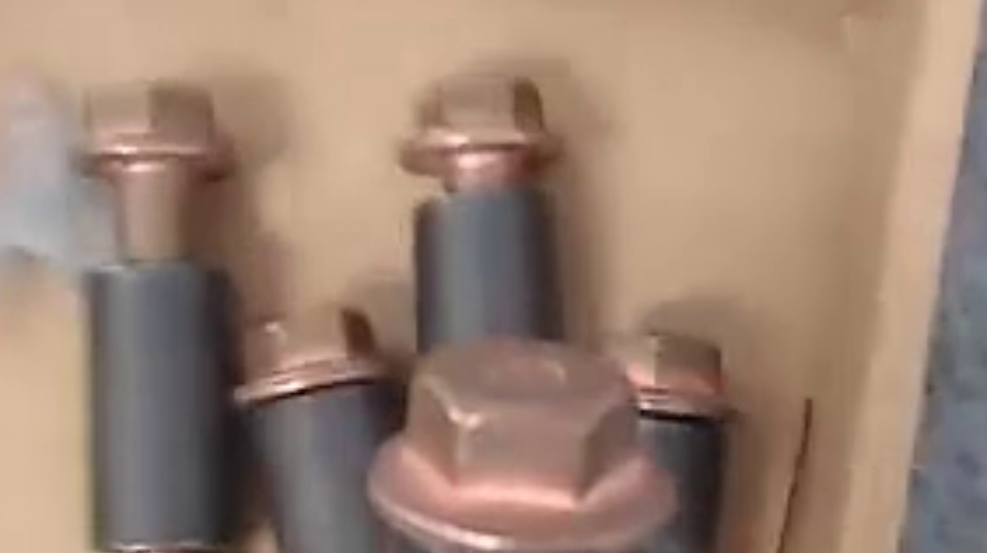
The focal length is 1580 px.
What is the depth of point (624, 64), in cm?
23.4
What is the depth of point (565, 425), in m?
0.110
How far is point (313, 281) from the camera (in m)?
0.232
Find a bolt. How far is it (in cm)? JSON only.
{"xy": [481, 124], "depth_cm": 22.1}
